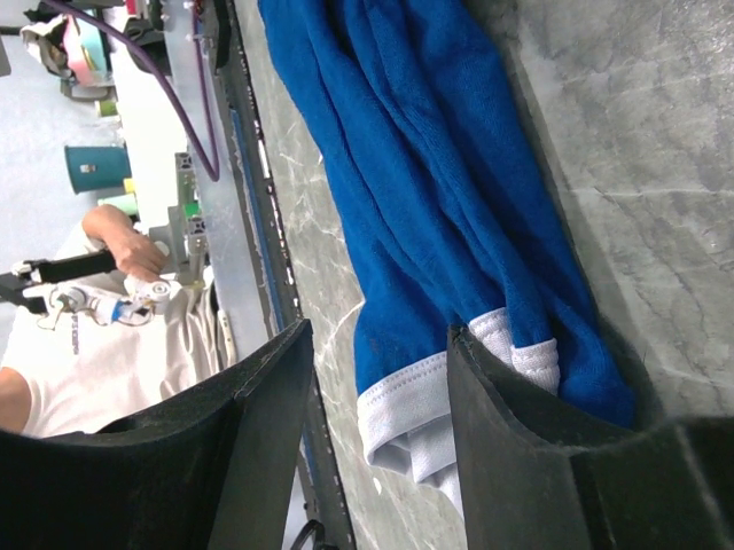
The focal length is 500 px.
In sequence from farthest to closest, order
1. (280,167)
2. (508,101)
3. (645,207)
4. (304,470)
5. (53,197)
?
(53,197), (304,470), (280,167), (508,101), (645,207)

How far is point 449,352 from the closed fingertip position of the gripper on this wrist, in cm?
2.5

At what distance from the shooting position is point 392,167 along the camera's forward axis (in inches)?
5.54

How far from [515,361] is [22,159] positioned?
315.3 centimetres

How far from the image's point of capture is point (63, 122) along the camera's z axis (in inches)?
107.68

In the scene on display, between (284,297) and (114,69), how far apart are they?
294.7 centimetres

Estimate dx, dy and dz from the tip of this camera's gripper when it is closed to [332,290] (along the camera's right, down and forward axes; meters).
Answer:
(-0.023, -0.009, 0.132)

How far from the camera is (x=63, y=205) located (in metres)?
2.64

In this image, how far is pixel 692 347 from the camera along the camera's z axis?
8.8cm

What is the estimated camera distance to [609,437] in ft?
0.22

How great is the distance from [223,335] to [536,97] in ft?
2.43

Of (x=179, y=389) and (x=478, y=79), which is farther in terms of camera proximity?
(x=179, y=389)

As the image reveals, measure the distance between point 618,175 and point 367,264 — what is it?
8.9 cm

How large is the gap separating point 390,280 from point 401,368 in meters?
0.03

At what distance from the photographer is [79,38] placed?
2.64 metres

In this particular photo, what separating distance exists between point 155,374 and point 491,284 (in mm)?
1154

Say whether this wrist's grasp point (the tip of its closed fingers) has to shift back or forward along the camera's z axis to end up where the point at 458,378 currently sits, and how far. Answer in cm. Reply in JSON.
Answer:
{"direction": "back", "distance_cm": 3.5}

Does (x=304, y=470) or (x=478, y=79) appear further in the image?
(x=304, y=470)

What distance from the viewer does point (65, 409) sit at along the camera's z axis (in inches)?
42.72

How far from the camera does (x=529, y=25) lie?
0.367 feet

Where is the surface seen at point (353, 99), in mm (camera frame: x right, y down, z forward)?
(-4, -52, 147)

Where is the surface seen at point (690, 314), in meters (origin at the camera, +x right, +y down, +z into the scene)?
(0.059, 0.007, 0.087)

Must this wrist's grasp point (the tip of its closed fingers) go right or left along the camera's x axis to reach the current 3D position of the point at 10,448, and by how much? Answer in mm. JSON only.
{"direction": "left", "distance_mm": 31}

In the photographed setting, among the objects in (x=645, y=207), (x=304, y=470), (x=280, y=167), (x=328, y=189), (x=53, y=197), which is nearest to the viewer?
(x=645, y=207)

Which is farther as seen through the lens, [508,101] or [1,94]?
[1,94]

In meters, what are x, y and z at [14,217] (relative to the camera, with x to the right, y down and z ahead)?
(-1.756, -0.289, 2.568)

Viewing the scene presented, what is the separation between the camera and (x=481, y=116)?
0.12m
